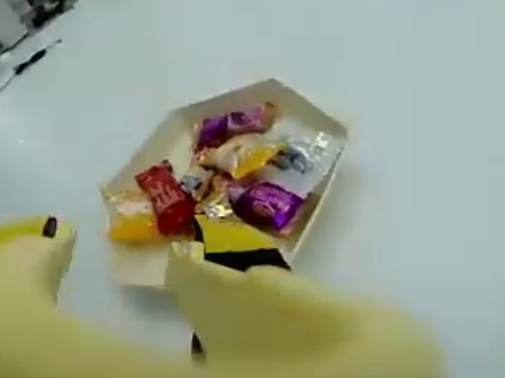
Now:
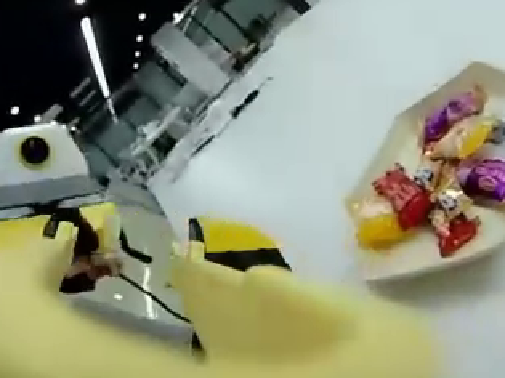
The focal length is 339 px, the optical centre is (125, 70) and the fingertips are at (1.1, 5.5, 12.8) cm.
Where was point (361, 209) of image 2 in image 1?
[119, 202]
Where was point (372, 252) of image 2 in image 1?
[126, 252]
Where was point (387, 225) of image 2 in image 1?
[145, 226]
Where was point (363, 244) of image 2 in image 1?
[117, 241]
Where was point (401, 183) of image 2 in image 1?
[166, 184]
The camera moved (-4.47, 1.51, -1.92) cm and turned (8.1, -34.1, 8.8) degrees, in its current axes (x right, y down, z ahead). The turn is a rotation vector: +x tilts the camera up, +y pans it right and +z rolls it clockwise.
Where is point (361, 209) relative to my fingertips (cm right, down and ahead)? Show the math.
In image 1: (119, 202)
Lens distortion: too large to triangulate
Estimated depth: about 23.9 cm
Right of the camera: about 21.8 cm
Down from the camera: about 12.8 cm
From the fingertips = (right, down, depth) - fingertips = (21.8, 12.8, 23.9) - (1.1, 5.5, 12.8) = (20.7, 7.3, 11.1) cm
Is that point where the fingertips would close? no
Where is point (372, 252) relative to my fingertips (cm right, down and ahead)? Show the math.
In image 1: (126, 252)
Lens distortion: too large to triangulate
Estimated depth: about 18.9 cm
Right of the camera: about 19.9 cm
Down from the camera: about 14.6 cm
From the fingertips = (right, down, depth) - fingertips = (19.9, 14.6, 18.9) - (1.1, 5.5, 12.8) = (18.8, 9.1, 6.1) cm
Is that point where the fingertips would close? no
